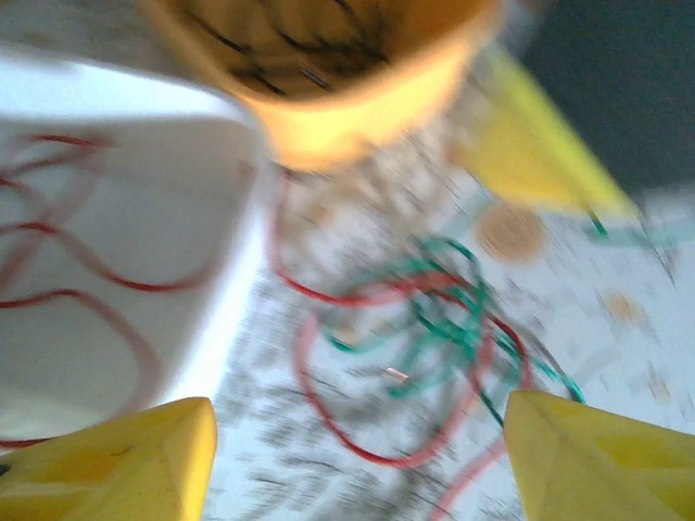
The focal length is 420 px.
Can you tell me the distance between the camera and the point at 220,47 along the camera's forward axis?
0.284 meters

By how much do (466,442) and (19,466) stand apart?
167mm

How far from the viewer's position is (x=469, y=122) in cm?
26.7

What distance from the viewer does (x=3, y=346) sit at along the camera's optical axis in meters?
0.197

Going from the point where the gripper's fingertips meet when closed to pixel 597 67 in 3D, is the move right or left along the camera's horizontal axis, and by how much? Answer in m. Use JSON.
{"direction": "right", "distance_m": 0.038}

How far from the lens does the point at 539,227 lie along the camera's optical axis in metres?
0.235

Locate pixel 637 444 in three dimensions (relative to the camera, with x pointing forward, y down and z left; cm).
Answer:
(7.0, 3.1, -4.8)

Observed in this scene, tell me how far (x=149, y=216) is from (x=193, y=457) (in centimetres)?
17.7

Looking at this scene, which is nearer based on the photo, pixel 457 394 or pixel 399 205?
pixel 457 394

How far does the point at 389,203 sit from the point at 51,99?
18.4cm

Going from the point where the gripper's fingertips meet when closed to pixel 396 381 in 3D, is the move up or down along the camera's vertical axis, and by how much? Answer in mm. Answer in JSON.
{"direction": "down", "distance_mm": 22}

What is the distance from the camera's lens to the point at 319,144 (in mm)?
210

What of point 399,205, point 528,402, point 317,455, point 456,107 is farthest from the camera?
point 456,107

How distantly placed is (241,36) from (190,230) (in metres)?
0.153

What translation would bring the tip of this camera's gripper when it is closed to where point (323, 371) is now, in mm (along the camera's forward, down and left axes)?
(105, 18, 15)

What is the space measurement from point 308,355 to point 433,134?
15.5 centimetres

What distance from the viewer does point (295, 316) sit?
0.210 meters

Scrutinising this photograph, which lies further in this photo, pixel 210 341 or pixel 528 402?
pixel 210 341

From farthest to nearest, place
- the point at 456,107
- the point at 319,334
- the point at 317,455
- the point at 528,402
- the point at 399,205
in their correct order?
the point at 456,107
the point at 399,205
the point at 319,334
the point at 317,455
the point at 528,402

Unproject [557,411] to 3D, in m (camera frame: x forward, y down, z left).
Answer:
(0.078, 0.028, -0.039)

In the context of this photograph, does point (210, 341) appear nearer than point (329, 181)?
Yes

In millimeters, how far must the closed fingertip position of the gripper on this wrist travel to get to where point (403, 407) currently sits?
106

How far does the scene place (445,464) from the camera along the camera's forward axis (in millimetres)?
183

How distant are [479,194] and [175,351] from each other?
7.17 inches

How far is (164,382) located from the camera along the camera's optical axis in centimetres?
19.3

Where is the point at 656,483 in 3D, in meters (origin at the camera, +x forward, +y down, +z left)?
(0.058, 0.031, -0.042)

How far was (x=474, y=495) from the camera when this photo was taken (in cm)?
17.8
